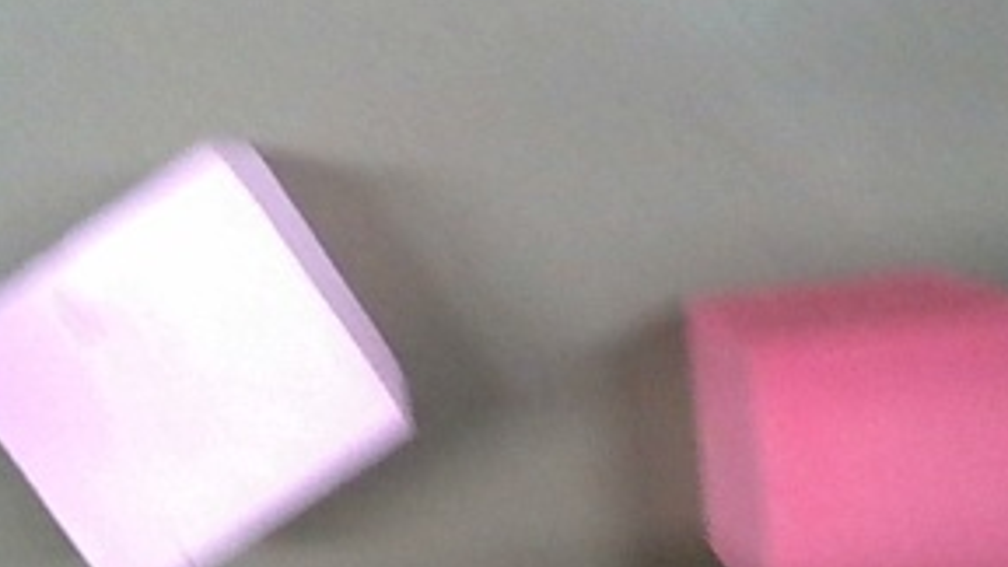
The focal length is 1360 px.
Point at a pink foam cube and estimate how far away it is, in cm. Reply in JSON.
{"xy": [183, 376], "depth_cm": 23.8}
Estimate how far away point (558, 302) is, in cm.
30.5
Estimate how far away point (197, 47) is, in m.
0.290
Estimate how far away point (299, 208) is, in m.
0.297
